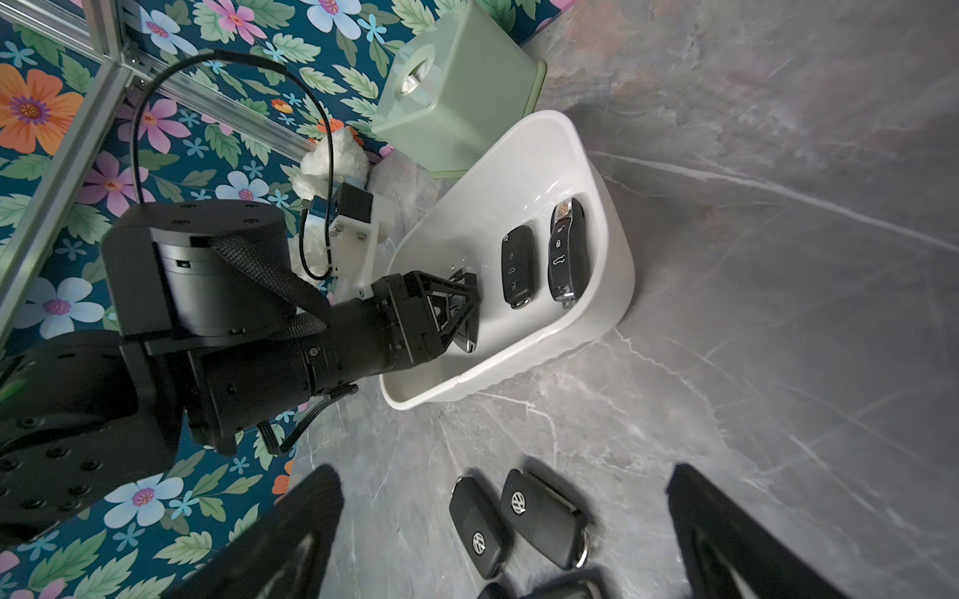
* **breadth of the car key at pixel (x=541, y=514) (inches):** 1.4
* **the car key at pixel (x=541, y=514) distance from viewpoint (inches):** 8.6
